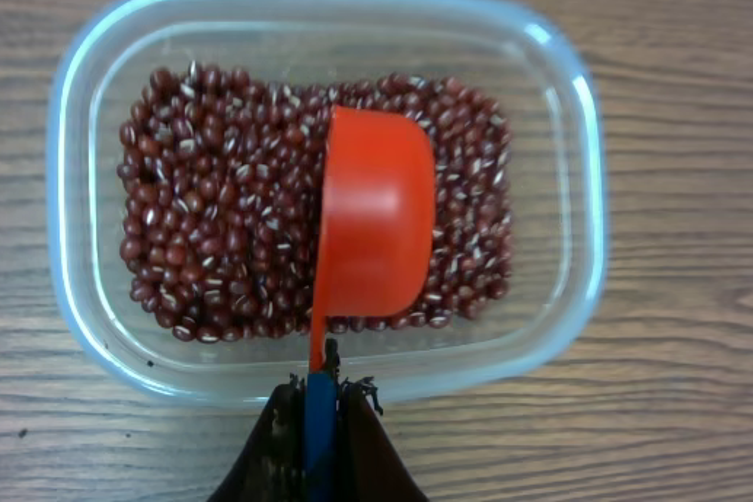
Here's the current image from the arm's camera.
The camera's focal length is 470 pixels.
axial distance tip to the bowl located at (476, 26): 6.5 in.
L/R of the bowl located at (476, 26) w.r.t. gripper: Right.
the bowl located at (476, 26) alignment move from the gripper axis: 2.5 in to the right, 2.7 in up.
